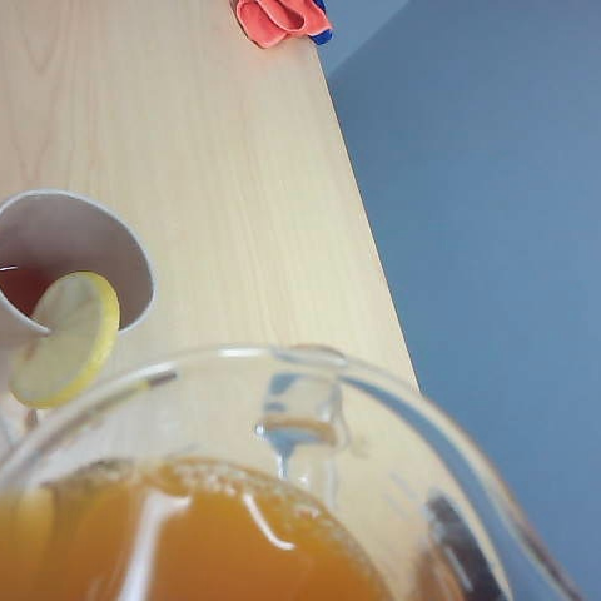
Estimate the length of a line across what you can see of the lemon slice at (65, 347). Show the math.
True size: about 5.6 cm
Endpoints: (42, 407), (95, 273)
Size in the image = sqrt((95 - 42)^2 + (407 - 273)^2) = 144 px
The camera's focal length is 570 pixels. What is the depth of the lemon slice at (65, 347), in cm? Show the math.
Depth = focal length * true size / size in the image = 570 * 5.6 / 144 = 22.2 cm
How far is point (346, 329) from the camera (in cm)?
55.0
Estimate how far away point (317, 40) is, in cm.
82.0
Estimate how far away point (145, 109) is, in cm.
47.7
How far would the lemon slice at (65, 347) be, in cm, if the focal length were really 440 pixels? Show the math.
Depth = focal length * true size / size in the image = 440 * 5.6 / 144 = 17.1 cm
